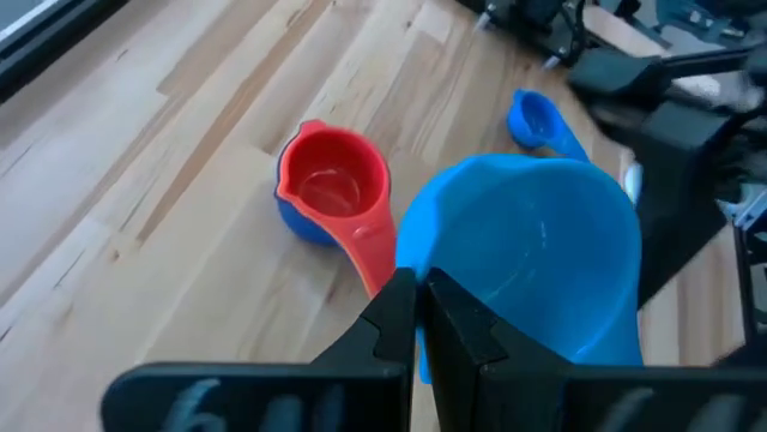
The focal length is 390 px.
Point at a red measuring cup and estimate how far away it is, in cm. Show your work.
Location: (333, 181)
Opposite edges: (312, 242), (383, 158)
Apparent span = √((383 − 312)² + (242 − 158)²) = 110 px
Actual span ≈ 8.7 cm
Depth = focal length × actual span ÷ apparent span = 390 × 8.7 ÷ 110 = 30.8 cm
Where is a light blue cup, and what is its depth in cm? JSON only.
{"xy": [520, 221], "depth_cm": 13.1}
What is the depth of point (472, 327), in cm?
7.1
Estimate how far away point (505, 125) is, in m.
0.447
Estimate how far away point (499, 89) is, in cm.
46.8
